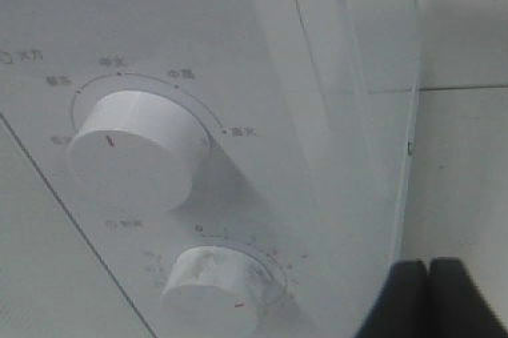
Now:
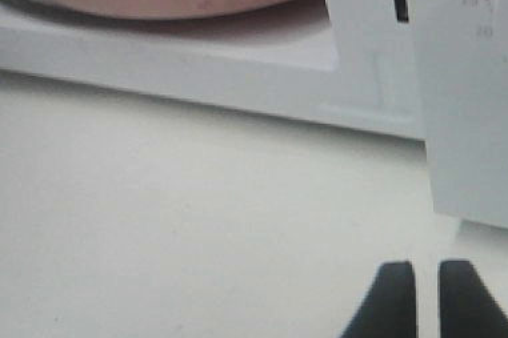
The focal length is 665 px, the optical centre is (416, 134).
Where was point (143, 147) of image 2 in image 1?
out of view
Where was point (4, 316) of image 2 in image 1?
out of view
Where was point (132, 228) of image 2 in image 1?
out of view
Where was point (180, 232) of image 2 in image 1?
out of view
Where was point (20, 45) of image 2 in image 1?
out of view
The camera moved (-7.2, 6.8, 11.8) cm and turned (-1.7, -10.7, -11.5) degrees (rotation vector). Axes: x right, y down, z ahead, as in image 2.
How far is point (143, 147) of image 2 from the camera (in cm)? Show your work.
Match in image 1: out of view, so can't triangulate
Estimated depth: about 29.3 cm
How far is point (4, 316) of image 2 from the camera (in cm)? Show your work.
Match in image 1: out of view, so can't triangulate
Estimated depth: about 23.2 cm
